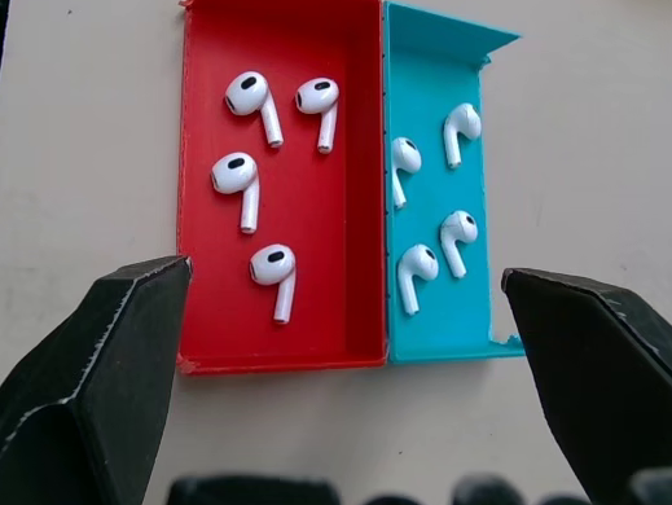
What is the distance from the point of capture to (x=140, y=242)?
0.18m

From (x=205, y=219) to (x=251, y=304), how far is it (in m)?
0.04

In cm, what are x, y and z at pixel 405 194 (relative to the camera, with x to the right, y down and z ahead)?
(3.1, -2.6, 23.0)

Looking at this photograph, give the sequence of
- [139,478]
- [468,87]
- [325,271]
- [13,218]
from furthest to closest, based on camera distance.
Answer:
[468,87], [325,271], [13,218], [139,478]

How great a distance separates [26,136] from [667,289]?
331 millimetres

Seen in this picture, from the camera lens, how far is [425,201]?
234mm

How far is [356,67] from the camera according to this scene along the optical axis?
0.705 ft

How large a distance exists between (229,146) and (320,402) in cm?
10.8

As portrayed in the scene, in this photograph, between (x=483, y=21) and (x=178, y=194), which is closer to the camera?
(x=178, y=194)

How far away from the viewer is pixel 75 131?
0.591ft

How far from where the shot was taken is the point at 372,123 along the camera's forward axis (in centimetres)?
20.3

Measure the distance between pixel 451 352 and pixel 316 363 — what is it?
0.06 meters

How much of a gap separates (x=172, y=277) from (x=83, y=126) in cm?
12.0

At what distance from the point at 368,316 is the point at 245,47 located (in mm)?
120

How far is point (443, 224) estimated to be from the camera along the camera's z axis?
0.23m

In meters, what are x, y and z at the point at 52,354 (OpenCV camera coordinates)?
(-0.035, 0.013, 0.062)

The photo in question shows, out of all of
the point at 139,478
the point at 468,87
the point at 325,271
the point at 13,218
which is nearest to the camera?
the point at 139,478

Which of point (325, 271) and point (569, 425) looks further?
point (325, 271)

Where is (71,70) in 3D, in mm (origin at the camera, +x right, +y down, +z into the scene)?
(-97, -67, 182)

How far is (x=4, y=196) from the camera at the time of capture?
0.17m

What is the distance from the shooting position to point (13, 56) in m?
0.17

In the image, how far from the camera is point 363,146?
0.21 metres

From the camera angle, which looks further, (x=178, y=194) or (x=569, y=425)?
(x=178, y=194)
